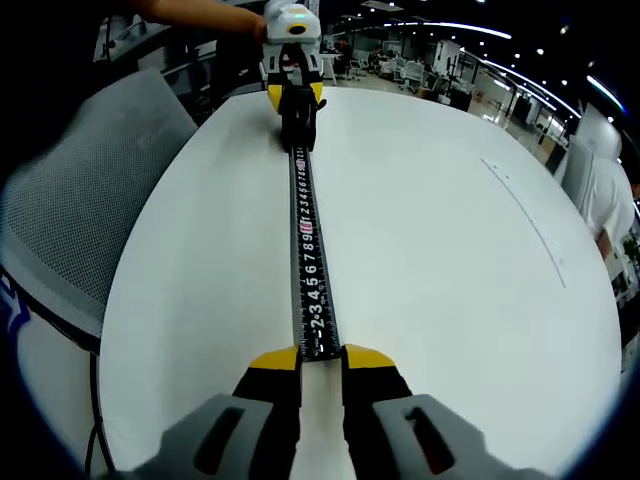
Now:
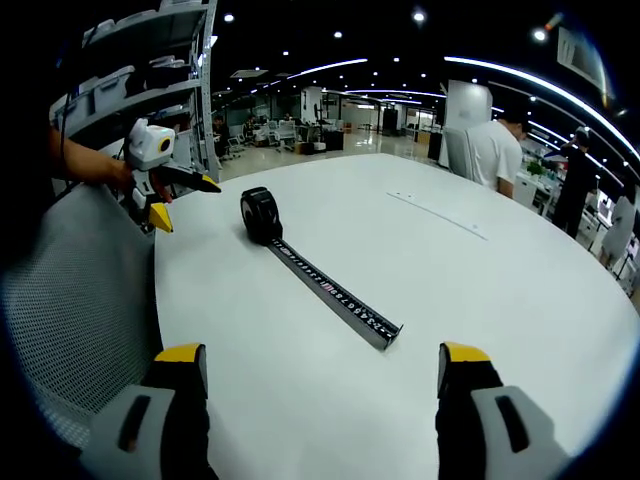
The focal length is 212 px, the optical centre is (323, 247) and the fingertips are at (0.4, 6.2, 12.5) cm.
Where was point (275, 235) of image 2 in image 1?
[304, 143]
